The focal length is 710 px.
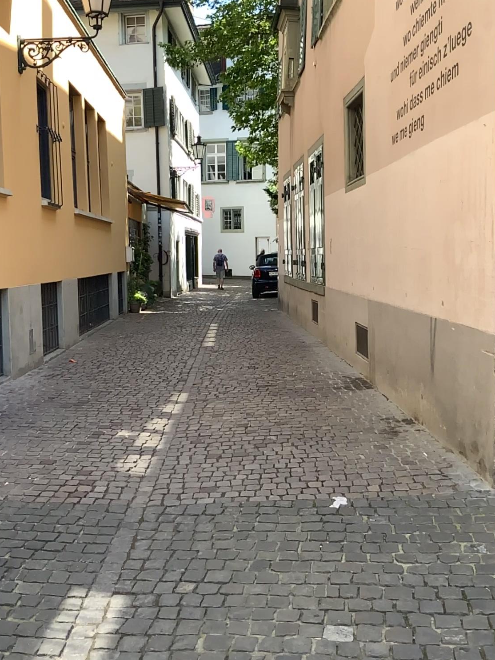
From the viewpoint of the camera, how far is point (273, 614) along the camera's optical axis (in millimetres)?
2906

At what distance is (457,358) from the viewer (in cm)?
467

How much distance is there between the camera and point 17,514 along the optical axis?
13.1ft

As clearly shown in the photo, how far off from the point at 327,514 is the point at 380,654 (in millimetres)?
1348

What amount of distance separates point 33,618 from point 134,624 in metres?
0.42

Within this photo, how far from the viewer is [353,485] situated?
4402mm

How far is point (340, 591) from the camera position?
307cm

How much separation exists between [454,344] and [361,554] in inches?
71.9

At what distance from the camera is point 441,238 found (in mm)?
4859

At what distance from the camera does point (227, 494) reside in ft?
14.1

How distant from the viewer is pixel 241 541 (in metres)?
3.63

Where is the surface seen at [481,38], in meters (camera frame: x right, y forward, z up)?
(1.37, 4.10, 1.71)

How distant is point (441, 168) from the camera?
4.79m

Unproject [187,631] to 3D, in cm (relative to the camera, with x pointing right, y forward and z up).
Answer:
(-23, 281, -118)

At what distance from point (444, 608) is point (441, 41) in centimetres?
362

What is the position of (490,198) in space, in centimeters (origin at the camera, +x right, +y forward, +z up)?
(144, 417, 78)

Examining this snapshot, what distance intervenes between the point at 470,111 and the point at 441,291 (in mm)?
1233
